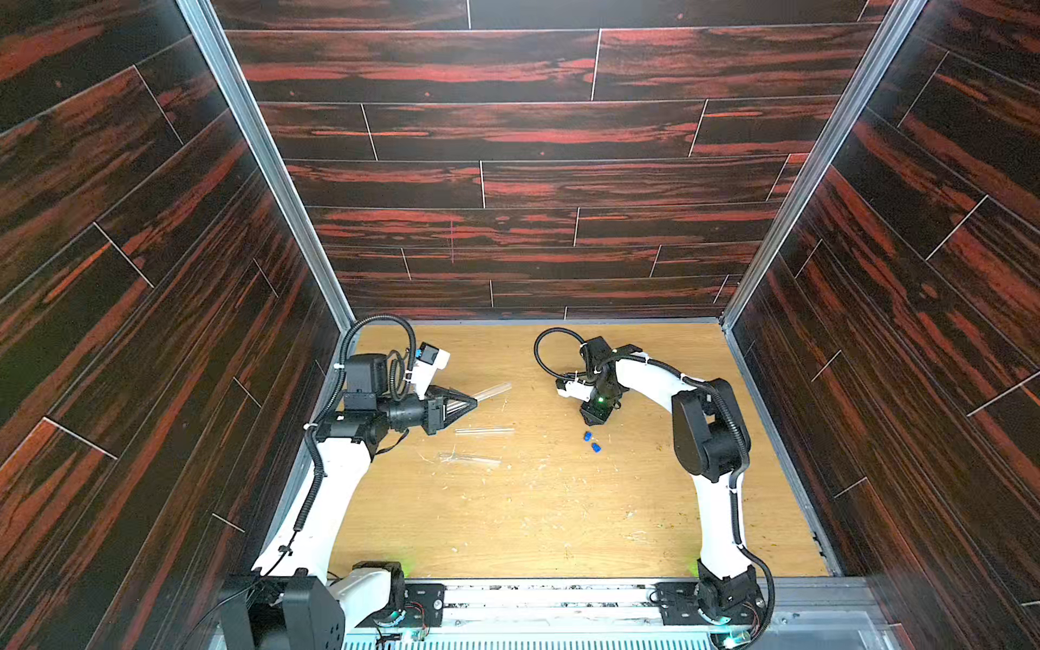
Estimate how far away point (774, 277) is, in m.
1.047
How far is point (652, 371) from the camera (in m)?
0.683
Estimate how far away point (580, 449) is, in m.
0.949
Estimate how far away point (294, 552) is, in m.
0.417
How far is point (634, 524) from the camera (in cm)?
85.6
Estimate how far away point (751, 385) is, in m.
1.126
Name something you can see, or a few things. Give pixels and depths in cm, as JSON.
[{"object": "aluminium front rail", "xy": [501, 614], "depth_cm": 75.1}]
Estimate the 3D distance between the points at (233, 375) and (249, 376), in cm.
4.2
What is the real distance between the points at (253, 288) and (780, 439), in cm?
128.2
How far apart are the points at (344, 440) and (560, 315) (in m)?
0.820
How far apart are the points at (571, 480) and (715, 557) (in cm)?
33.2
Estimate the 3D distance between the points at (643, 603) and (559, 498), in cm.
25.0
